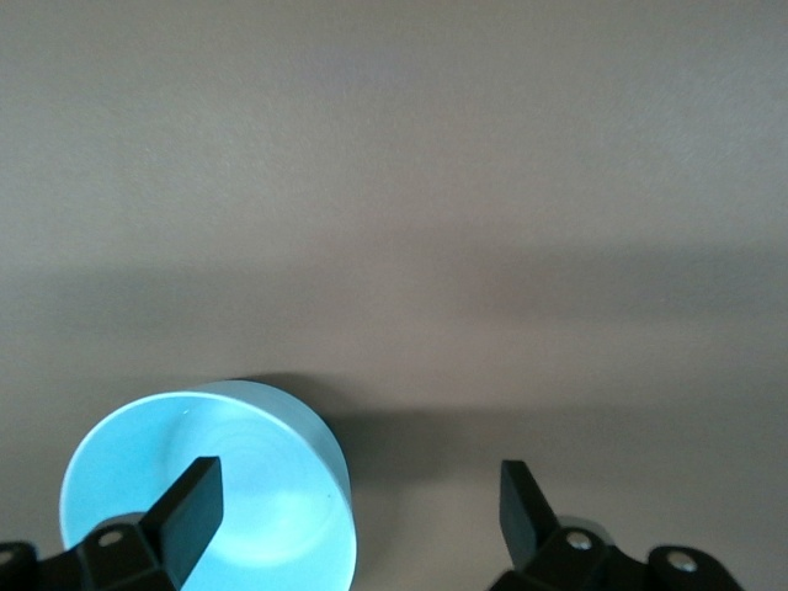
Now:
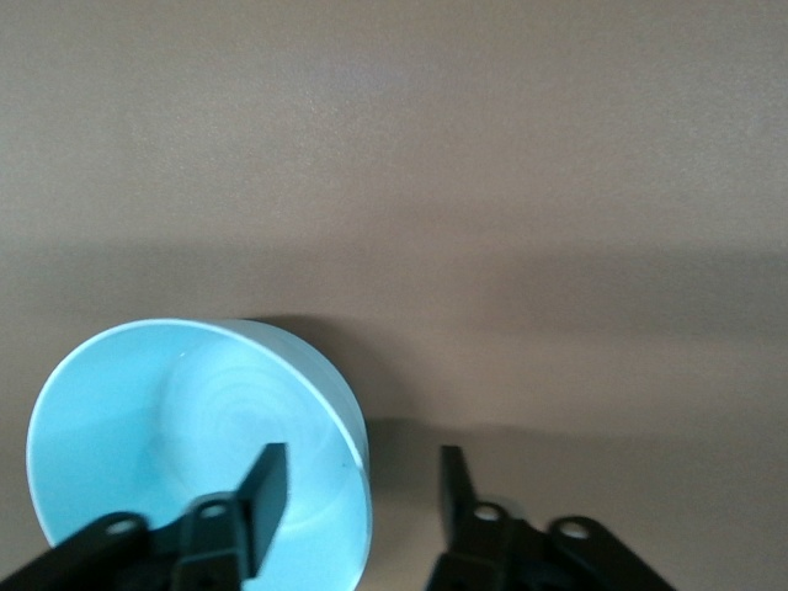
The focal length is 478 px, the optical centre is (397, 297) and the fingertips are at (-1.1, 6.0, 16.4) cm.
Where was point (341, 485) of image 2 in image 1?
[328, 513]
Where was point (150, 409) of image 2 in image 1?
[161, 458]
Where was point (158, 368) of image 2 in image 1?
[165, 425]
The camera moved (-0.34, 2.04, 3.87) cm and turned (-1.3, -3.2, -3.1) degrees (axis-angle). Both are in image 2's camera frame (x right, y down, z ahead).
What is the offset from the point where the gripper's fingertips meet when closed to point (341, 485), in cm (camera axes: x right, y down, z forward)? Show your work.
Match in image 1: (328, 513)
Lens distortion: small, but the shift is too small to rely on once the turn is undone
Depth by eye: about 18.4 cm
Right of the camera = (x - centre x) * depth / focal length = (341 - 397) * 18.4 / 478 = -2.2 cm
Down from the camera = (y - centre y) * depth / focal length = (485 - 297) * 18.4 / 478 = 7.2 cm
Offset = (right, down, depth) - fingertips = (-2.2, 7.2, 18.4) - (-1.1, 6.0, 16.4) = (-1.1, 1.2, 2.0) cm
Is that point where the fingertips would close? no
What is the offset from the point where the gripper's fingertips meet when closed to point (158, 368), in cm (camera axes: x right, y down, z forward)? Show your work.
Match in image 1: (165, 425)
Lens distortion: small
With the camera's turn undone = (165, 425) rotated by (1.3, 3.2, 3.1) degrees = (192, 399)
Parallax in x = 192 - 158 = 34 px
Pixels from centre = 192 - 397 = -205 px
Depth = (focal length * move right - pixels from centre * move ahead) / parallax = (478 * (-0.34) - (-205) * 3.87) / 34 = (-162.52 - (-793.35)) / 34 = 630.83 / 34 = 18.6 cm
Right of the camera = (x - centre x) * depth / focal length = (158 - 397) * 18.6 / 478 = -9.3 cm
Down from the camera = (y - centre y) * depth / focal length = (368 - 297) * 18.6 / 478 = 2.8 cm
Offset = (right, down, depth) - fingertips = (-9.3, 2.8, 18.6) - (-1.1, 6.0, 16.4) = (-8.2, -3.2, 2.2) cm
Is that point where the fingertips would close? no
